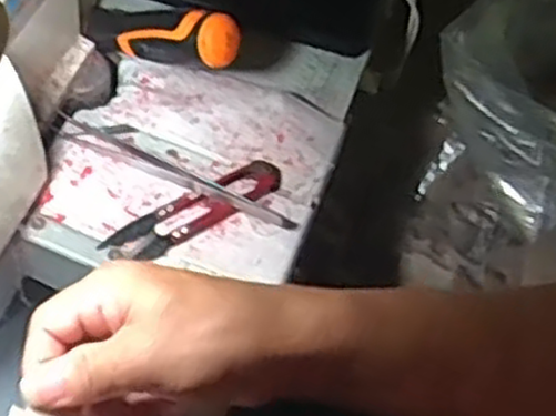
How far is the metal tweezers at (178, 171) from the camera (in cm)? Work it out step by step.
Edge pixels: (74, 119), (297, 228)
Real span parallel to the image plane ≈ 13.7 cm
Span in pixels = √((297 - 74)² + (228 - 119)²) = 248 px
Focal length ≈ 860 px
Distance = focal length · real span / span in pixels = 860 · 13.7 / 248 = 47.5 cm
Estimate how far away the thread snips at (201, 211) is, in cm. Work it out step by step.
Edge pixels: (110, 258), (278, 168)
Real span parallel to the image plane ≈ 10.2 cm
Span in pixels = √((278 - 110)² + (258 - 168)²) = 191 px
Distance = focal length · real span / span in pixels = 860 · 10.2 / 191 = 45.9 cm
